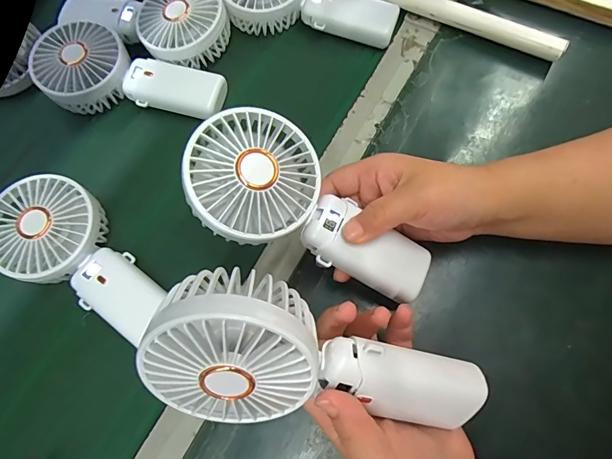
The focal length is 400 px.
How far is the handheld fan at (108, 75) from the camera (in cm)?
38.4
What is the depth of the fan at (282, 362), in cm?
22.1
